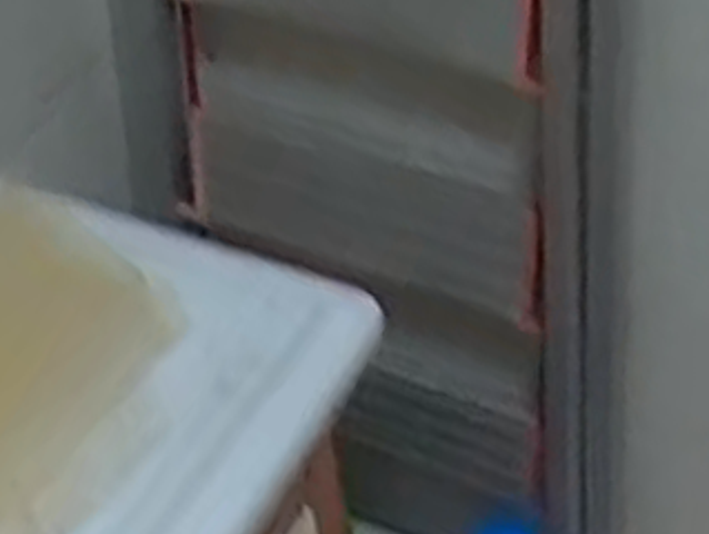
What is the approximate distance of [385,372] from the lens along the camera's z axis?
1.302 m

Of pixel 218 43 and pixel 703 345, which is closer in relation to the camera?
pixel 218 43

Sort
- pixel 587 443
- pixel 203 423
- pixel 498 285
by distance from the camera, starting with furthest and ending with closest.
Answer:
pixel 587 443 > pixel 498 285 > pixel 203 423

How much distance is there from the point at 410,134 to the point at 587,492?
0.415 m

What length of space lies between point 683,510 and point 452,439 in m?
0.233

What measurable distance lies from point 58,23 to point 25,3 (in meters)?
0.029

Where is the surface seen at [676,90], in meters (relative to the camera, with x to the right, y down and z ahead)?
(0.244, -0.134, 1.033)

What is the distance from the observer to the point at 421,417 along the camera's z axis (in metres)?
1.325

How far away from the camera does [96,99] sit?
115.0 centimetres

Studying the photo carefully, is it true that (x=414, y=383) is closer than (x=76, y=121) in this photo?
No

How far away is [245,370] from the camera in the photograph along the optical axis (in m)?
0.787

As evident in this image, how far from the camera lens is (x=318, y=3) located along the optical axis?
1046 mm

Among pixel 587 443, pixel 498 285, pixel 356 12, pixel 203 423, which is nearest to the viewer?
pixel 203 423

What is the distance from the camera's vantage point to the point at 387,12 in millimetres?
1025

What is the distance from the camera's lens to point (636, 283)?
1175mm

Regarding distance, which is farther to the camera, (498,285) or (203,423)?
(498,285)

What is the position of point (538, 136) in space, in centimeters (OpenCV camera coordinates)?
(14.0, -9.8, 103.9)

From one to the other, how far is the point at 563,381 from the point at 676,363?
10.8cm

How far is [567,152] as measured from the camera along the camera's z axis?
1046 millimetres

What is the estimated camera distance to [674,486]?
130.5 cm

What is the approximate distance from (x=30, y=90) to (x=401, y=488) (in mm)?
626

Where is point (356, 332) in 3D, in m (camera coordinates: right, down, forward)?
(0.001, 0.037, 0.789)

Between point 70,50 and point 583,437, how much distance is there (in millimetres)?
569
